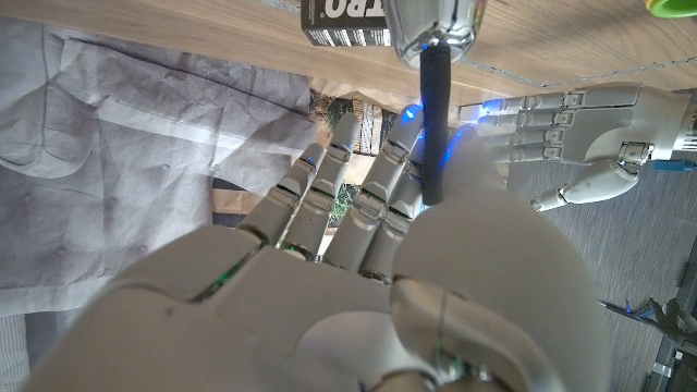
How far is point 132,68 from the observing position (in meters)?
0.44

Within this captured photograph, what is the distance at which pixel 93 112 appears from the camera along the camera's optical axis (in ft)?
1.39

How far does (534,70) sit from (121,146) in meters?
0.78

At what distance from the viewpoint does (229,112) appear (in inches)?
20.48

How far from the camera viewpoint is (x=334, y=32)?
0.25 metres

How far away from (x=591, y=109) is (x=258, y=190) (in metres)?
0.58

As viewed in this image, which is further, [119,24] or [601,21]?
[119,24]

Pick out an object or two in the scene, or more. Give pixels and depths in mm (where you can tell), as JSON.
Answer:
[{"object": "toy cups", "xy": [673, 5]}, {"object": "golf ball box", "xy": [347, 25], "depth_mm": 242}, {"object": "bell", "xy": [437, 26]}]

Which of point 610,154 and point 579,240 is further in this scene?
point 579,240

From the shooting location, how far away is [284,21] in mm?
326

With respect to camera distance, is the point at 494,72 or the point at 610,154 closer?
the point at 610,154

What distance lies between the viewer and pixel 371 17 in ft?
0.78

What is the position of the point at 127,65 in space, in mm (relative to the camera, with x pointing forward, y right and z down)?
(434, -404, -230)

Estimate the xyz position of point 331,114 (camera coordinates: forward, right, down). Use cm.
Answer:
(59.6, -5.3, -20.4)

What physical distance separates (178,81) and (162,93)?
0.04 meters

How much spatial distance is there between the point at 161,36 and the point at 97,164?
24.4cm

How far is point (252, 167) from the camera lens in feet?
1.83

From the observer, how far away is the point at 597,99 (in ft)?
0.94
